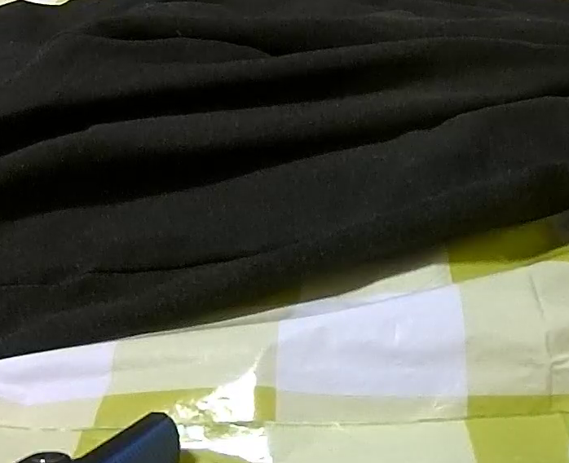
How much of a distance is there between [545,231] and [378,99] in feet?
0.35

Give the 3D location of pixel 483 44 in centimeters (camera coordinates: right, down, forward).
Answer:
(10.6, -10.4, 30.9)

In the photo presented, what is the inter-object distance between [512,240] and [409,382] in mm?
81

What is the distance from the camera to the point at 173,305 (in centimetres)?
20.4

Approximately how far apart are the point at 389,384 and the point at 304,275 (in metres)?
0.05

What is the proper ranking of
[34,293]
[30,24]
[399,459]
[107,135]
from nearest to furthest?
[399,459] → [34,293] → [107,135] → [30,24]

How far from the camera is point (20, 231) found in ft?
0.79

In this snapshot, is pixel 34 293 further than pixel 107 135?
No

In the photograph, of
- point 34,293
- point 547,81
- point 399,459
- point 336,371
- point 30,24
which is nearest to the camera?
point 399,459

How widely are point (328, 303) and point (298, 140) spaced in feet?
0.31

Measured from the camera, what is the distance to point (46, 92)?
0.936ft

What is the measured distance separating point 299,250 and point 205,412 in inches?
2.58

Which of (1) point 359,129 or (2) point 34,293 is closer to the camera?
(2) point 34,293

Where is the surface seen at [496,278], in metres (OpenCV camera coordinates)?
(0.074, 0.016, 0.202)

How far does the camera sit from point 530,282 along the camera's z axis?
0.20m

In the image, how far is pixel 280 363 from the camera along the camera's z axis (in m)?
0.19

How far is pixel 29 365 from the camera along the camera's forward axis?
0.632ft

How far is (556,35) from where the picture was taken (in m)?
0.36

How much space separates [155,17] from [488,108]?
7.20 inches

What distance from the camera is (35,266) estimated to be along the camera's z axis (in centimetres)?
22.1

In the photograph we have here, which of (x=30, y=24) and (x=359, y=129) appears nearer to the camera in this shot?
(x=359, y=129)

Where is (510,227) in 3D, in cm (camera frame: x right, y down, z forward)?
(8.7, -0.2, 22.4)

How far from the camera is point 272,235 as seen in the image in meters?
0.23
